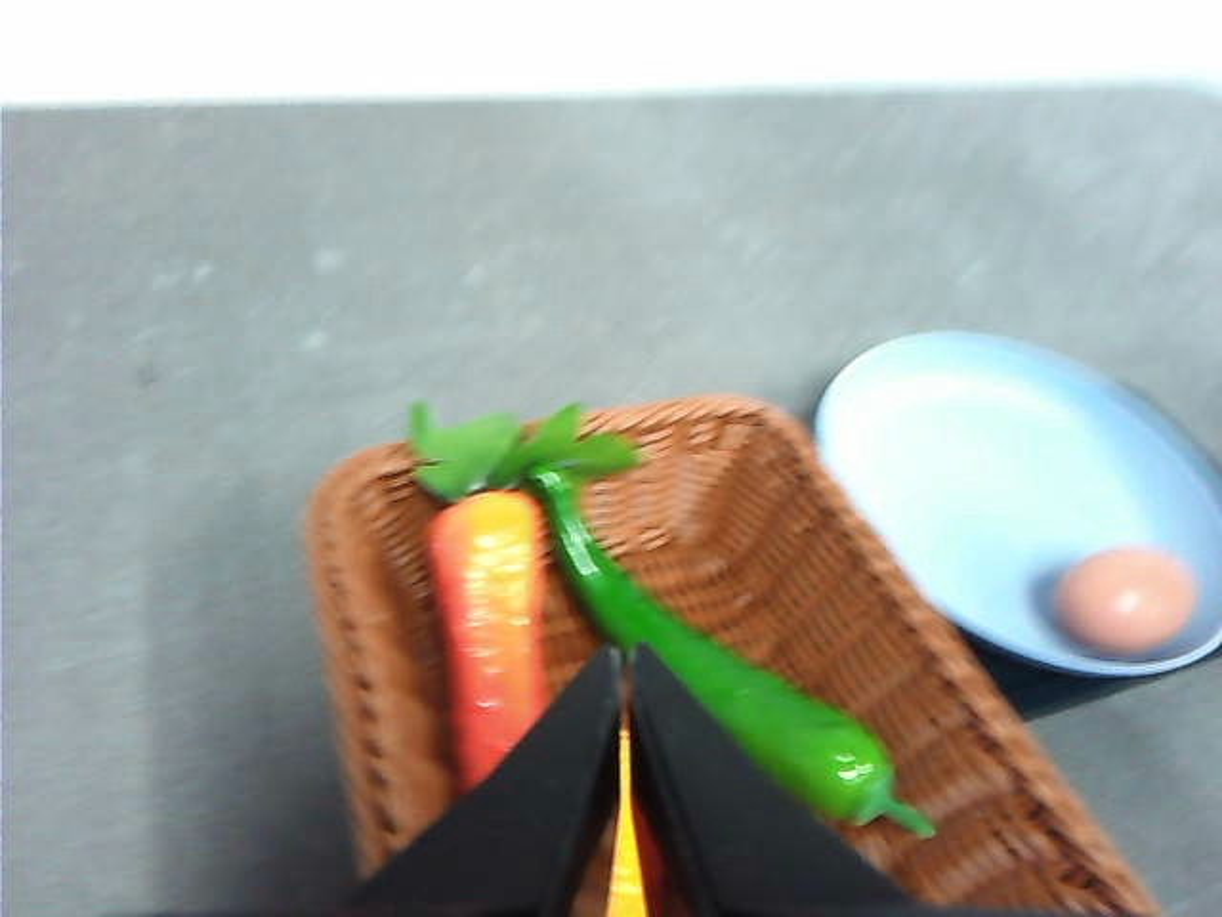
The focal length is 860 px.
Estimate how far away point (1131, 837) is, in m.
0.329
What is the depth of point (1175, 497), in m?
0.453
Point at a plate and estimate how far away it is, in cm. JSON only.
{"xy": [999, 463], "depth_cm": 46.4}
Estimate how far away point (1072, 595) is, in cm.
38.5
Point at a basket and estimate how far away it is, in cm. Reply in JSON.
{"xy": [732, 520], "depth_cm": 37.6}
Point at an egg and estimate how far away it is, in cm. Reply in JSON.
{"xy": [1127, 600], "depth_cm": 37.0}
